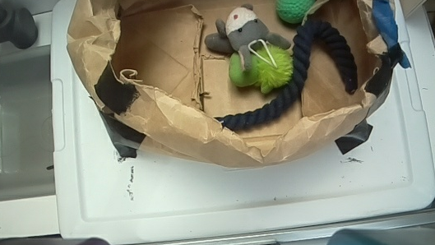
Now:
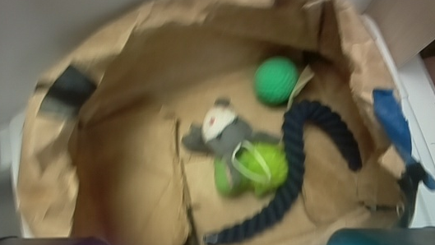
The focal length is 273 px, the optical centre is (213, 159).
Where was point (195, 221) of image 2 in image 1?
[204, 108]
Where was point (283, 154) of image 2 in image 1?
[290, 58]
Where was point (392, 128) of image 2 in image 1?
[384, 27]
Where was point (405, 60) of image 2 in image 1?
[412, 9]
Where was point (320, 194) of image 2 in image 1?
[316, 104]
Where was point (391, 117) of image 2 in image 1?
[385, 19]
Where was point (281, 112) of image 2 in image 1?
[296, 32]
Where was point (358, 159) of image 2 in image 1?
[355, 82]
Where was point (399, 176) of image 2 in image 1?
[380, 53]
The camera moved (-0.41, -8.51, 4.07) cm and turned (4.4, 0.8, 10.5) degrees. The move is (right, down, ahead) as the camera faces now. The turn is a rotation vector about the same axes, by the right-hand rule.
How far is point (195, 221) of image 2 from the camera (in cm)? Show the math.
Same point in image 1: (204, 108)
Lens distortion: small
With the camera's turn undone = (204, 108) rotated by (-4.4, -0.8, -10.5) degrees = (193, 132)
Shift in y = 132 - 221 = -89 px
Pixels from centre = 132 - 159 = -27 px
Depth = (focal length · move down - pixels from centre · move ahead) / shift = (273 · (-8.51) - (-27) · 4.07) / (-89) = (-2323.23 - (-109.89)) / (-89) = -2213.34 / (-89) = 24.9 cm
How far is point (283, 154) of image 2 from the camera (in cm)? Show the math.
Same point in image 1: (290, 58)
Lens distortion: small
With the camera's turn undone = (290, 58) rotated by (-4.4, -0.8, -10.5) degrees = (267, 70)
Shift in y = 70 - 154 = -84 px
Pixels from centre = 70 - 159 = -89 px
Depth = (focal length · move down - pixels from centre · move ahead) / shift = (273 · (-8.51) - (-89) · 4.07) / (-84) = (-2323.23 - (-362.23)) / (-84) = -1961 / (-84) = 23.3 cm
